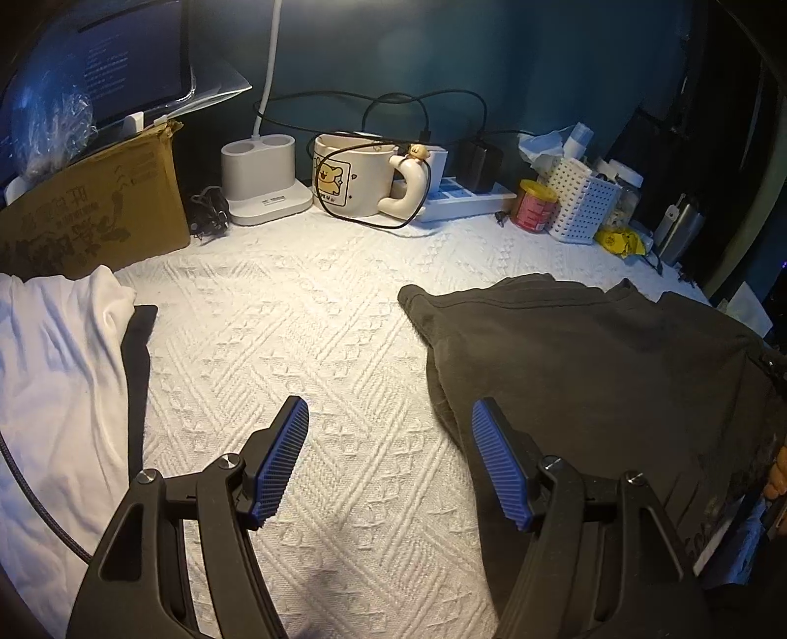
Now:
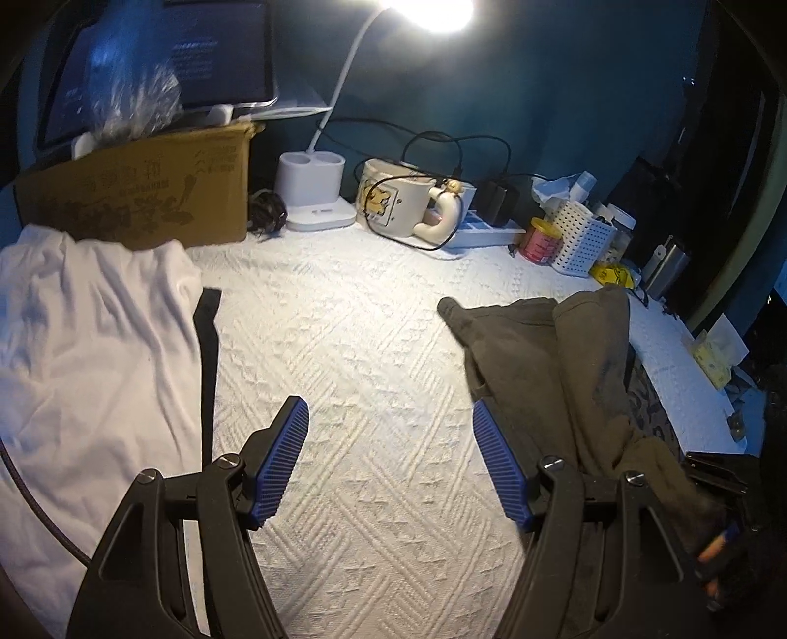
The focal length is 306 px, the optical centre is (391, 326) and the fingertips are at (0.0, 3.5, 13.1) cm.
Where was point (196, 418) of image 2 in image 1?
[123, 452]
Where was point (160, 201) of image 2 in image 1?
[95, 223]
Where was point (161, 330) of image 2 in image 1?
[94, 361]
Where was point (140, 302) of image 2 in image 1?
[77, 333]
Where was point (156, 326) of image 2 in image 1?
[90, 357]
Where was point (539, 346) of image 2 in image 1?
[528, 335]
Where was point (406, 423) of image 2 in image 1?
[341, 454]
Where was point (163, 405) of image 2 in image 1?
[95, 440]
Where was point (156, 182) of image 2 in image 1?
[86, 206]
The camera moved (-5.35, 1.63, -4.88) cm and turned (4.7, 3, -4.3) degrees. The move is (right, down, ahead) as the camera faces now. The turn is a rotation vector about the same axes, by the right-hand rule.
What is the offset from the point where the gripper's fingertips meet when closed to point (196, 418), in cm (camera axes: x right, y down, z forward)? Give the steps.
Same point in image 1: (123, 452)
Lens distortion: too large to triangulate
Estimated depth ≈ 14.9 cm
Right of the camera ≈ -11.6 cm
Down from the camera ≈ 5.5 cm
From the fingertips = (right, down, depth) - fingertips = (-11.6, 5.5, 14.9) - (0.0, 3.5, 13.1) = (-11.6, 2.0, 1.8) cm
Between the fingers? no
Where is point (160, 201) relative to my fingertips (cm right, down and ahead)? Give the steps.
Same point in image 1: (95, 223)
Lens distortion: too large to triangulate
Estimated depth ≈ 20.1 cm
Right of the camera ≈ -21.1 cm
Down from the camera ≈ -11.5 cm
From the fingertips = (right, down, depth) - fingertips = (-21.1, -11.5, 20.1) - (0.0, 3.5, 13.1) = (-21.1, -15.0, 7.0) cm
Between the fingers? no
